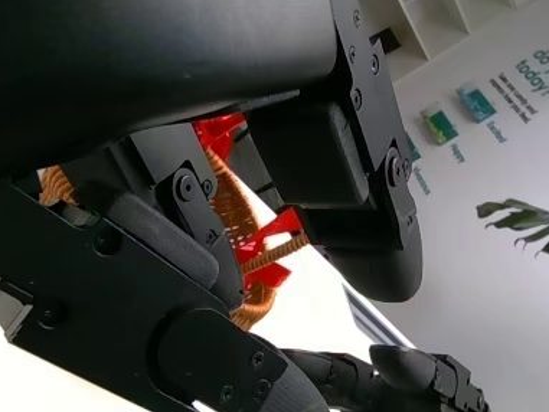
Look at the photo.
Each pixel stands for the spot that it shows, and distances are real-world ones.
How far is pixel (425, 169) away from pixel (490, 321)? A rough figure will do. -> Around 1.2 metres.
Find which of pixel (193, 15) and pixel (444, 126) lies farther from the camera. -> Pixel (444, 126).
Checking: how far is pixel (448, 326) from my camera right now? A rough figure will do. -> Around 2.9 metres.
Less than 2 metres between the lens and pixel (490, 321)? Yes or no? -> No.
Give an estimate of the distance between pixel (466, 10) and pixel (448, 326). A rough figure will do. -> Around 2.4 metres.
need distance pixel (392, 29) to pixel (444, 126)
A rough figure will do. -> Around 1.0 metres.
